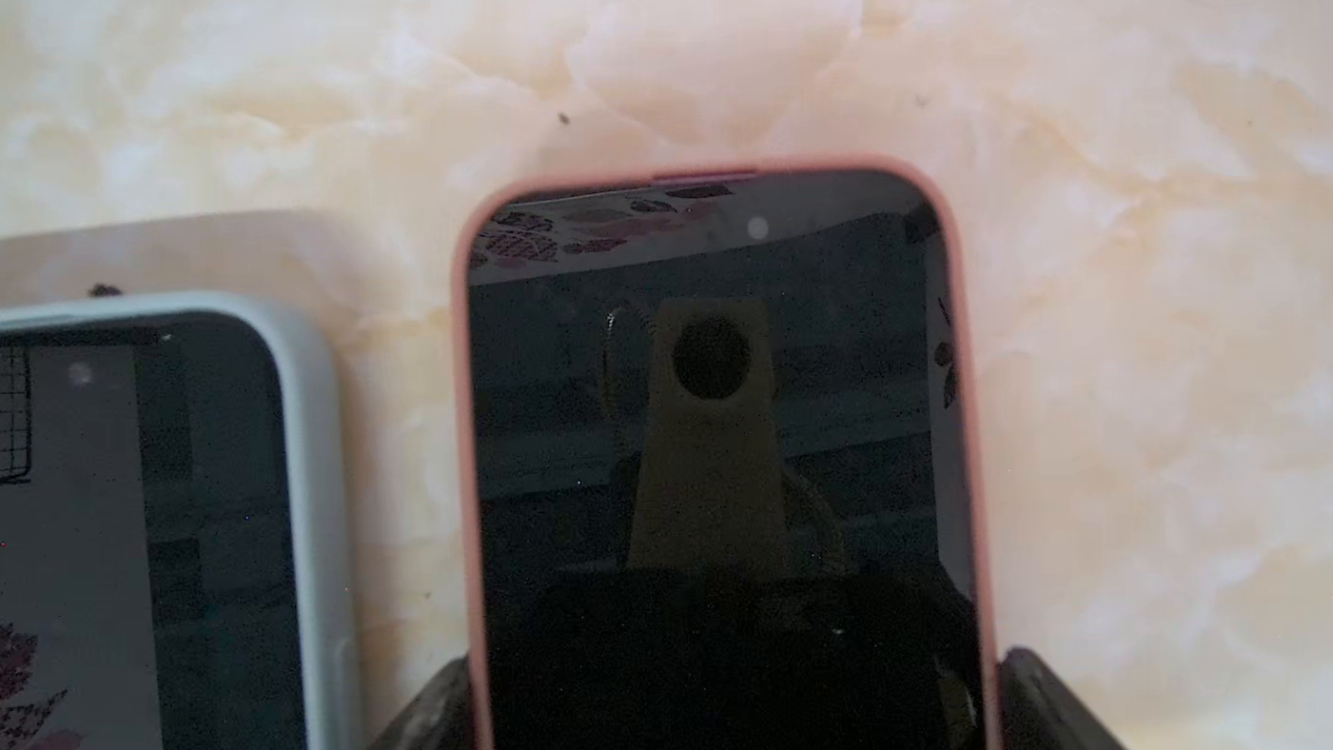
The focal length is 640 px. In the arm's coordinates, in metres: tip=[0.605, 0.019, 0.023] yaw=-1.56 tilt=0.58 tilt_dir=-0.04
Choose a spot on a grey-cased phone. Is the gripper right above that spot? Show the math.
Grey-cased phone: pixel (180, 574)
Spot straight below the gripper: (732, 690)
Error right in the picture ≈ -0.076 m
Error up in the picture ≈ 0.018 m
Picture right, in the arm's axes = (cos(yaw), sin(yaw)) = (cos(-1.56), sin(-1.56)) = (0.011, -1.000)
Picture up, in the arm's axes = (-sin(yaw), cos(yaw)) = (1.000, 0.011)
Move = error right × picture right + error up × picture up = -0.076 × (0.011, -1.000) + 0.018 × (1.000, 0.011) = (0.017, 0.076) m
New position = tip + move = (0.605, 0.019) + (0.017, 0.076) = (0.622, 0.095) m
Distance to move = √(0.017² + 0.076²) = 0.078 m
Lined up (within 0.02 m)? 0.078 ≥ 0.02, so no
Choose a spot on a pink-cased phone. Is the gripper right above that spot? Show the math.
Pink-cased phone: pixel (722, 474)
Spot straight below the gripper: (732, 690)
Error right in the picture ≈ -0.002 m
Error up in the picture ≈ 0.030 m
Picture right, in the arm's axes = (cos(yaw), sin(yaw)) = (cos(-1.56), sin(-1.56)) = (0.011, -1.000)
Picture up, in the arm's axes = (-sin(yaw), cos(yaw)) = (1.000, 0.011)
Move = error right × picture right + error up × picture up = -0.002 × (0.011, -1.000) + 0.030 × (1.000, 0.011) = (0.030, 0.002) m
New position = tip + move = (0.605, 0.019) + (0.030, 0.002) = (0.635, 0.021) m
Distance to move = √(0.030² + 0.002²) = 0.030 m
Lined up (within 0.02 m)? 0.030 ≥ 0.02, so no
